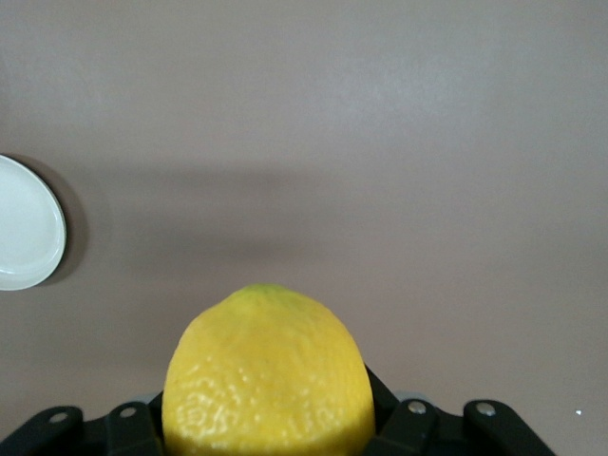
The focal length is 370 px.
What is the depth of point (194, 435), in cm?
9.5
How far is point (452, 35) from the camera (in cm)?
43.8
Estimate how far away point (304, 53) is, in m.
0.45
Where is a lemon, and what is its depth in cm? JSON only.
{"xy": [267, 375], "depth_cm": 10.1}
